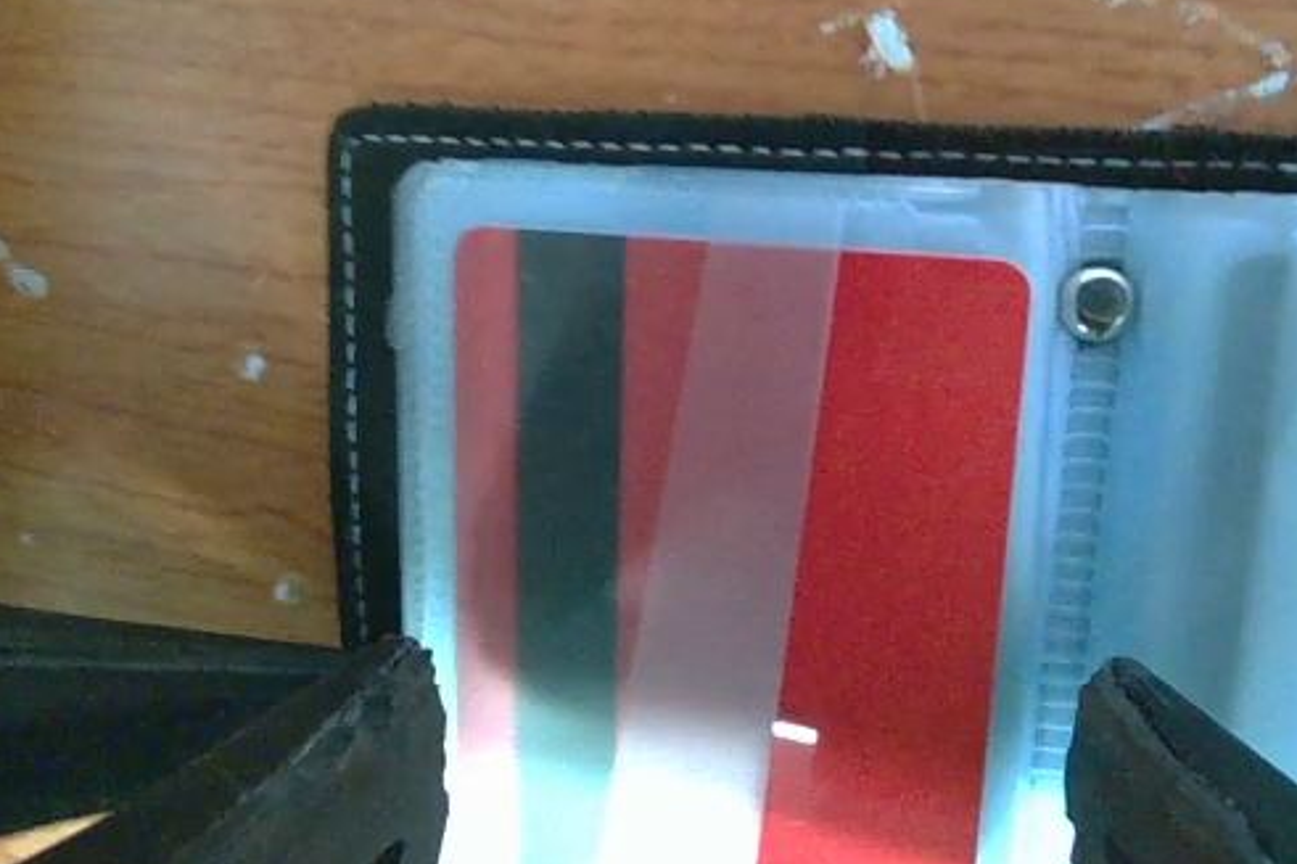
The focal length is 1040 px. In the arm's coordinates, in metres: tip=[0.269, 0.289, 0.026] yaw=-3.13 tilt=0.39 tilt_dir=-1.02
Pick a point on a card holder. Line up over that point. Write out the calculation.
Card holder: pixel (772, 450)
Where the gripper would land: (775, 677)
Gap right in the image: about 0.000 m
Gap up in the image: about 0.022 m
Image right, in the arm's axes = (cos(yaw), sin(yaw)) = (cos(-3.13), sin(-3.13)) = (-1.000, -0.012)
Image up, in the arm's axes = (-sin(yaw), cos(yaw)) = (0.012, -1.000)
Move = gap right * image right + gap up * image up = 0.000 * (-1.000, -0.012) + 0.022 * (0.012, -1.000) = (0.000, -0.022) m
Goal = tip + move = (0.269, 0.289) + (0.000, -0.022) = (0.269, 0.267) m
Distance to move = sqrt(0.000^2 + (-0.022)^2) = 0.022 m
Lined up already (within 0.02 m)? 0.022 >= 0.02, so no
